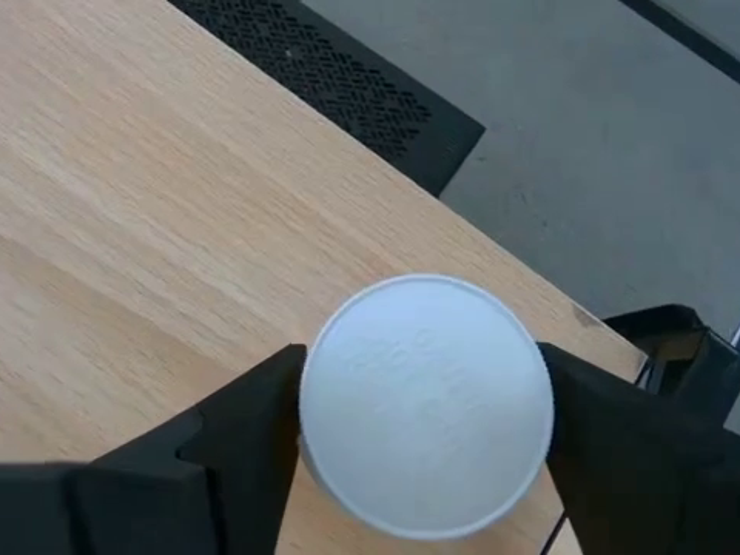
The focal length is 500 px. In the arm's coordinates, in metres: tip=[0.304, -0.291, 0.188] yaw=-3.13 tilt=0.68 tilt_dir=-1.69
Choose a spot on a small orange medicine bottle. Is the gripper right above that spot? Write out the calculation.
Small orange medicine bottle: pixel (426, 404)
Going straight down, the gripper lands at: (419, 364)
Offset right in the image: about -0.003 m
Offset up in the image: about -0.010 m
Image right, in the arm's axes = (cos(yaw), sin(yaw)) = (cos(-3.13), sin(-3.13)) = (-1.000, -0.012)
Image up, in the arm's axes = (-sin(yaw), cos(yaw)) = (0.012, -1.000)
Move = offset right * image right + offset up * image up = -0.003 * (-1.000, -0.012) + (-0.010) * (0.012, -1.000) = (0.003, 0.010) m
Target = tip + move = (0.304, -0.291) + (0.003, 0.010) = (0.307, -0.281) m
Distance to move = sqrt(0.003^2 + 0.010^2) = 0.010 m
Lined up (within 0.02 m)? 0.010 < 0.02, so yes
